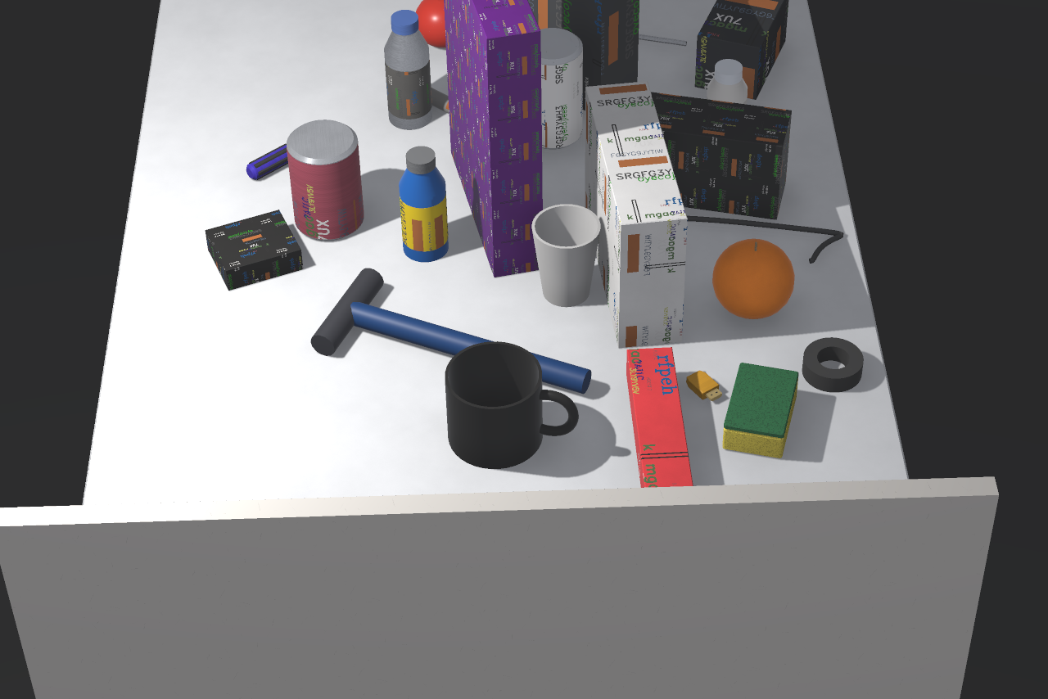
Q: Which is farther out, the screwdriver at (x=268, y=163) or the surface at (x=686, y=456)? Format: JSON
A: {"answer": "screwdriver at (x=268, y=163)"}
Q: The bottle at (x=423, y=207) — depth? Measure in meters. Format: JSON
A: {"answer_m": 2.28}
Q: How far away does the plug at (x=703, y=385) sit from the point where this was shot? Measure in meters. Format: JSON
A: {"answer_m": 2.18}
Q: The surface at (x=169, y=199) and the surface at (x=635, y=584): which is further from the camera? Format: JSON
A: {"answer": "surface at (x=169, y=199)"}
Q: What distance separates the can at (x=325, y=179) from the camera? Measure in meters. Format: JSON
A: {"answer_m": 2.30}
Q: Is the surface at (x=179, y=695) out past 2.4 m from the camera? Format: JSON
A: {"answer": false}
